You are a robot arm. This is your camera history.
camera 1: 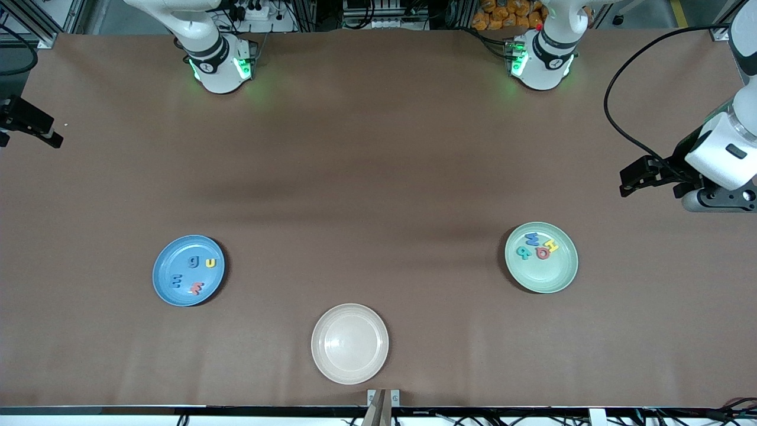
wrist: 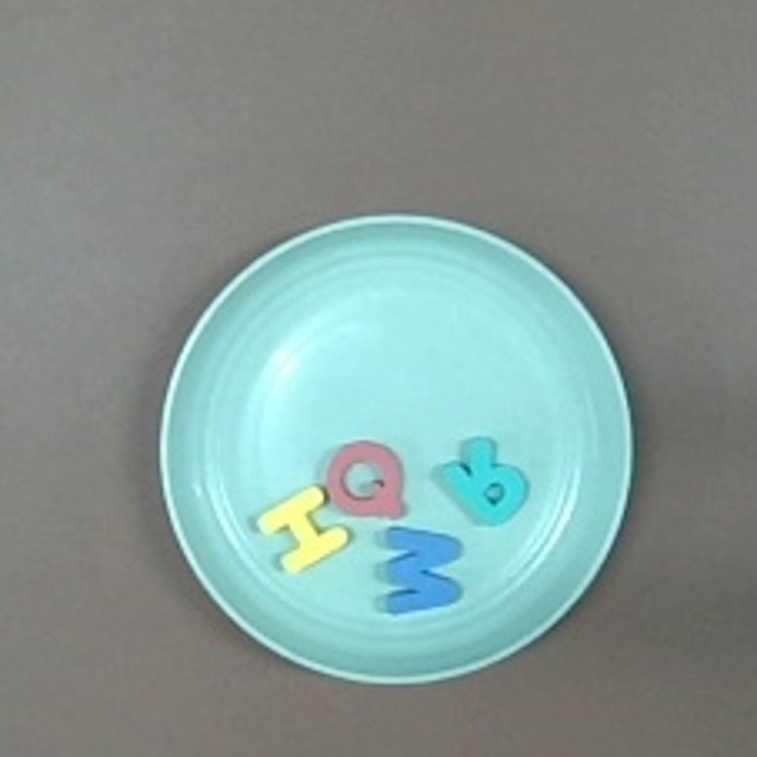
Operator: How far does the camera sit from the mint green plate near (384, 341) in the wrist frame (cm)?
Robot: 56.5 cm.
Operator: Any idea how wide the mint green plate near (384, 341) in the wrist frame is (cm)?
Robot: 20.0 cm.
